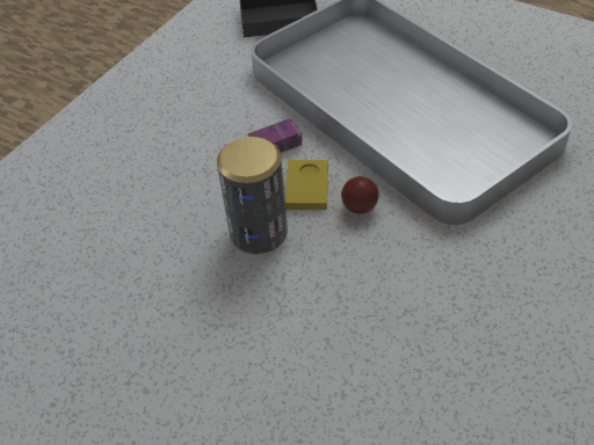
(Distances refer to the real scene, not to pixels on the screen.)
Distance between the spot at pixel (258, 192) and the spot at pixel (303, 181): 14.1 centimetres
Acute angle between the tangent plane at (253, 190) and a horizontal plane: 90°
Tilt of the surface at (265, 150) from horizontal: 0°
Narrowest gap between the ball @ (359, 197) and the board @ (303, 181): 1.8 centimetres
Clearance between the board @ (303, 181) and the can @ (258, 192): 1.3 centimetres
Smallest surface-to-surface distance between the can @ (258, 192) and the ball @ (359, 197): 6.7 centimetres
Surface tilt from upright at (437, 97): 90°
